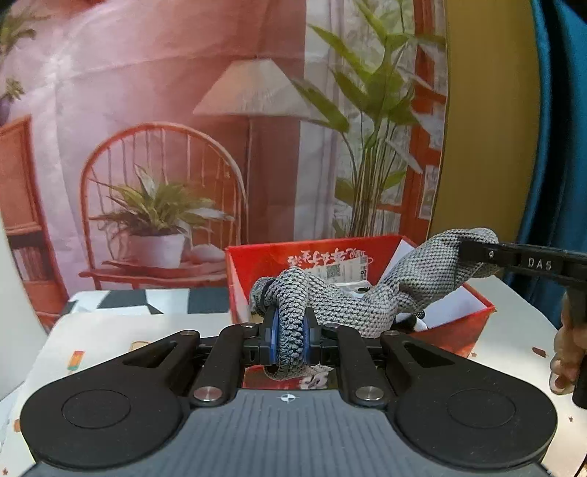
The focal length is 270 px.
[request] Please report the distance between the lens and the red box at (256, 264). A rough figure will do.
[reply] 399mm, roughly.
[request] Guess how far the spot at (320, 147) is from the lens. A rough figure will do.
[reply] Roughly 554mm.
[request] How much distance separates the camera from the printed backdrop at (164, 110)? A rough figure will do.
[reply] Estimated at 455mm.
